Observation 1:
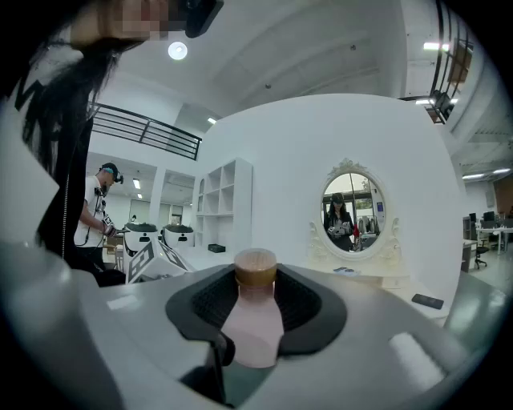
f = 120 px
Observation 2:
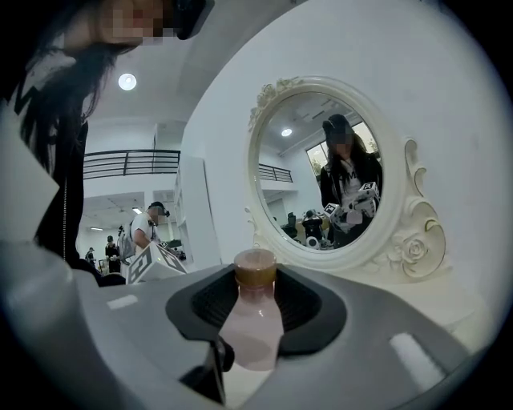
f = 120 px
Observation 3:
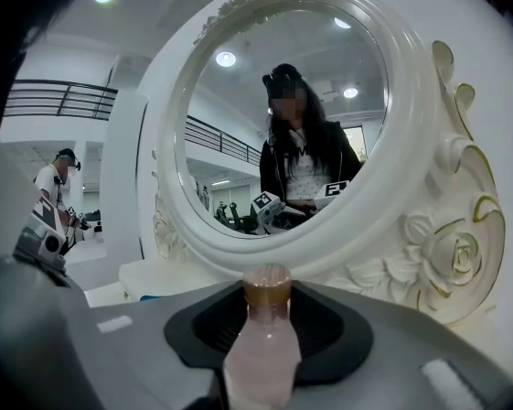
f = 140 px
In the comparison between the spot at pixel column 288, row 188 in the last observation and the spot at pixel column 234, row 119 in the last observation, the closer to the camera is the spot at pixel column 288, row 188 in the last observation.
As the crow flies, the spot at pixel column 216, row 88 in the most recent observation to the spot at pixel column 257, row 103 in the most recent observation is 121.6 cm.
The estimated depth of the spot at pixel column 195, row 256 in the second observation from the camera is 93.7 cm.
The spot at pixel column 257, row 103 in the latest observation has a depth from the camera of 351.6 cm.
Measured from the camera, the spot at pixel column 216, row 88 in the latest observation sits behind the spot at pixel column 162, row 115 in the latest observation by 253.3 cm.
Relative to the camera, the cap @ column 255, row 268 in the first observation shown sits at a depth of 9.0 cm.
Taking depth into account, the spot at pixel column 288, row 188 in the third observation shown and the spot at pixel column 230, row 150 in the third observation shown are 378.9 cm apart.
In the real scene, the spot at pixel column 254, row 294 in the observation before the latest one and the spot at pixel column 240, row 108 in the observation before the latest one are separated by 87.2 cm, point to point.
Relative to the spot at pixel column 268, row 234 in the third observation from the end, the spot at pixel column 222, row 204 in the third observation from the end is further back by 21.1 cm.
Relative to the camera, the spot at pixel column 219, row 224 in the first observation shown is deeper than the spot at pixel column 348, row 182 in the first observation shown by 98.6 cm.
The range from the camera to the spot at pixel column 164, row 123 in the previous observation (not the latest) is 329.6 cm.
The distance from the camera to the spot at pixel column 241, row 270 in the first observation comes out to 9.1 cm.
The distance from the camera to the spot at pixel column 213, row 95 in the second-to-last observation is 102.8 cm.
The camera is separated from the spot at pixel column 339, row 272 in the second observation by 27.0 cm.
